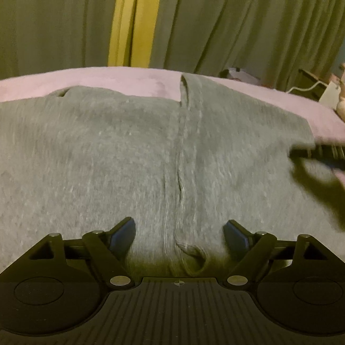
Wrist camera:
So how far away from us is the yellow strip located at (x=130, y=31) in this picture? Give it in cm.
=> 82.1 cm
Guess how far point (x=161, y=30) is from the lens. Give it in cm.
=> 82.0 cm
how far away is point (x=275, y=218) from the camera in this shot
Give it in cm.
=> 17.8 cm
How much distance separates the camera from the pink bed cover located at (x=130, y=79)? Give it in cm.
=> 34.1 cm
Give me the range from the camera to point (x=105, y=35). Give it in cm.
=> 78.2 cm
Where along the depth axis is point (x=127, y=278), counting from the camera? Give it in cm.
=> 6.3 cm
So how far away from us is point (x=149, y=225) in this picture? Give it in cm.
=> 15.0 cm
